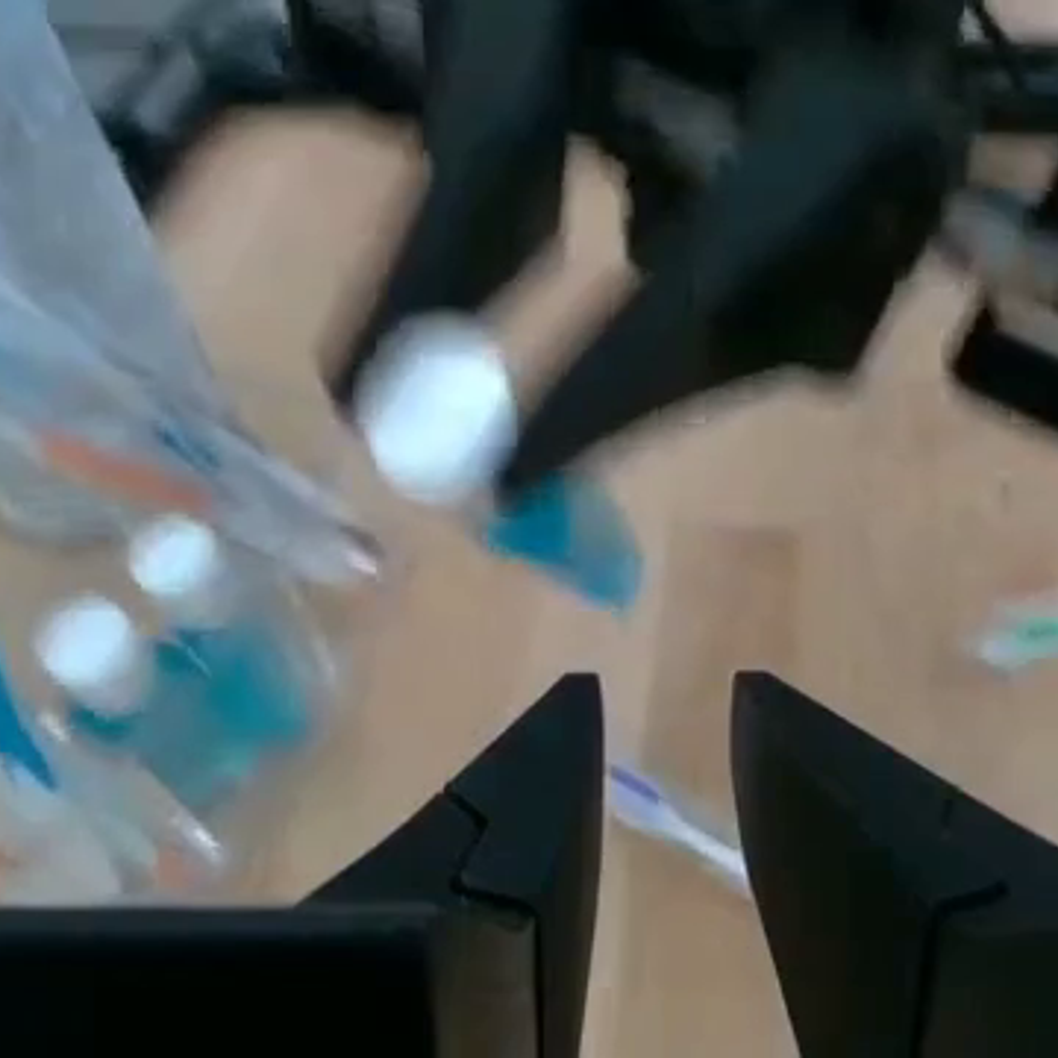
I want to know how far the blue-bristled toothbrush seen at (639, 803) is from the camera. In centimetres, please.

That's 29.2 cm.

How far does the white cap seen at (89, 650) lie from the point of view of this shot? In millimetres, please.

Its depth is about 234 mm.

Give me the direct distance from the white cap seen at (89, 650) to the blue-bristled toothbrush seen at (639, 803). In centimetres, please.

Close to 16.1 cm.

